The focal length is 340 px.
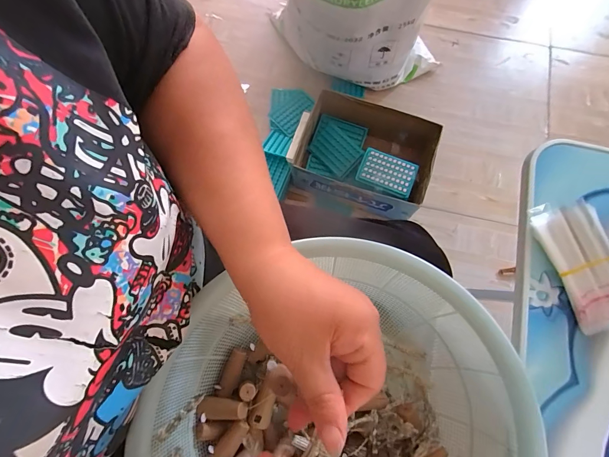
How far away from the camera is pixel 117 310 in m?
0.19

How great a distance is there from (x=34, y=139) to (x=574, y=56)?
1477mm

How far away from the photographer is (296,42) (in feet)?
3.02

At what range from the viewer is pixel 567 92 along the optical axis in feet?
3.45

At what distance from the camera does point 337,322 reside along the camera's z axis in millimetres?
197

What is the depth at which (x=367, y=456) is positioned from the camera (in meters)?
0.33

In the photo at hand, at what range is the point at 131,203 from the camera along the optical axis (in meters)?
0.18

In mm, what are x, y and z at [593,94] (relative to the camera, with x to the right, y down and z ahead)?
(898, -417, 1046)

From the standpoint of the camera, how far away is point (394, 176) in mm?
820

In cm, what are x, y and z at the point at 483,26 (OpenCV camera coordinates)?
(58.7, -66.2, 110.6)

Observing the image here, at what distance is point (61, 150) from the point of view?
154mm

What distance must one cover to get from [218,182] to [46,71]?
4.17 inches

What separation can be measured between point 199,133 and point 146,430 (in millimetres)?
246

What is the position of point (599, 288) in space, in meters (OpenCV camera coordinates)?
(0.272, 0.055, 0.310)

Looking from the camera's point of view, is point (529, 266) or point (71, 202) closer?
point (71, 202)

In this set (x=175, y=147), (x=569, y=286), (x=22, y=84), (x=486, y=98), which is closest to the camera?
(x=22, y=84)

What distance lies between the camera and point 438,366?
361 mm

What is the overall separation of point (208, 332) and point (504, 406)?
27.4 centimetres

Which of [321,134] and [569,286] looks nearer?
[569,286]

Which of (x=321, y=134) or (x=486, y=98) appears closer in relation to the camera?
(x=321, y=134)

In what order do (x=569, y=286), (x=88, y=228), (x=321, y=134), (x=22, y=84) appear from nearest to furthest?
(x=22, y=84) → (x=88, y=228) → (x=569, y=286) → (x=321, y=134)

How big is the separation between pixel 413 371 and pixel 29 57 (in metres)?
0.39

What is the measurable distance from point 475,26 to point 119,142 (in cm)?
129.4
